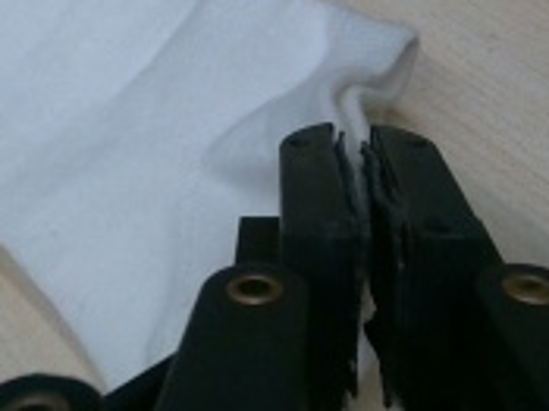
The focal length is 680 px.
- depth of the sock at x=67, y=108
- 163 mm.
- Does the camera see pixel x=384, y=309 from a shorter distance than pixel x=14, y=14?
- Yep.
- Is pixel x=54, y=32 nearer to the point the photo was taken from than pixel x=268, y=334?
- Nope.
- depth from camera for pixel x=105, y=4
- 169 mm.
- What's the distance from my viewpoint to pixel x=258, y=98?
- 139 mm.
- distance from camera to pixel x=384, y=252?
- 86 mm.
